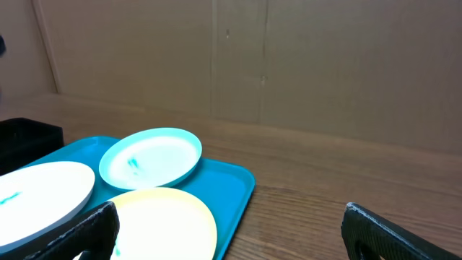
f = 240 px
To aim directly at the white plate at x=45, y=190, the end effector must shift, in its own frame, down.
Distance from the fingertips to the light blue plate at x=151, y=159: 15.6 inches.
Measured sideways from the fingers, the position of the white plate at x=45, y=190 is 12.2 inches to the left.
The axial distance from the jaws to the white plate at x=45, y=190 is 9.4 inches.
